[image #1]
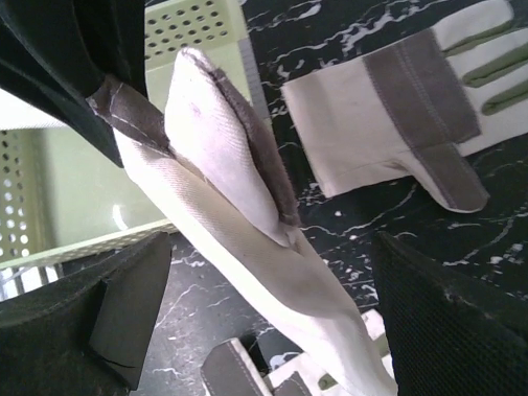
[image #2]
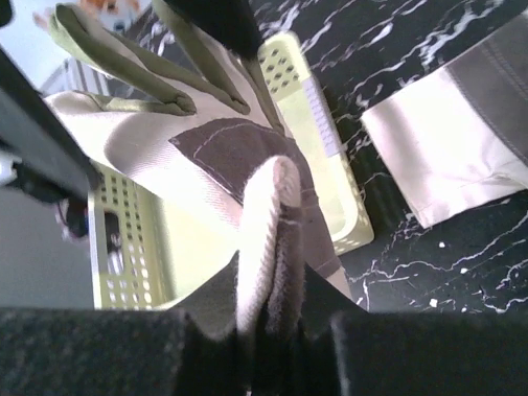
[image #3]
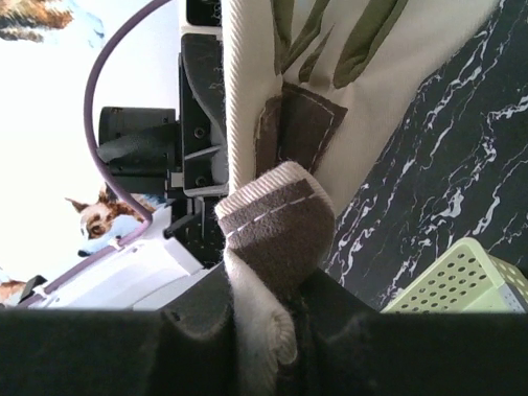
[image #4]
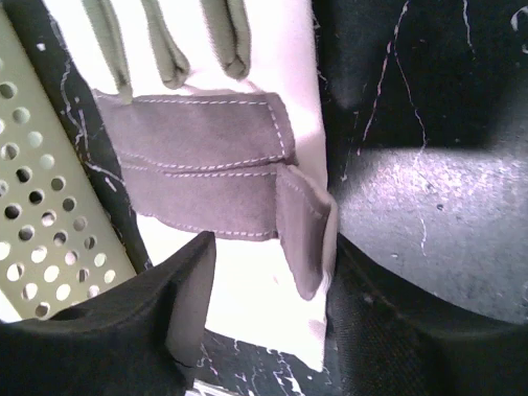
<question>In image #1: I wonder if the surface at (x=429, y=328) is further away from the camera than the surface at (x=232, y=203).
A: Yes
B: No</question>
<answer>B</answer>
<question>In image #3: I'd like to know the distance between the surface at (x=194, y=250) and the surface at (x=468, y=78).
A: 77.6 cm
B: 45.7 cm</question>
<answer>B</answer>
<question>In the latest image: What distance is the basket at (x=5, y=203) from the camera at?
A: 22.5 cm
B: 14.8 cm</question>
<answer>A</answer>
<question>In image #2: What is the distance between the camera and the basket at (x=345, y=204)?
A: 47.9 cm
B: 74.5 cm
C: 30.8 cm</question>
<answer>C</answer>
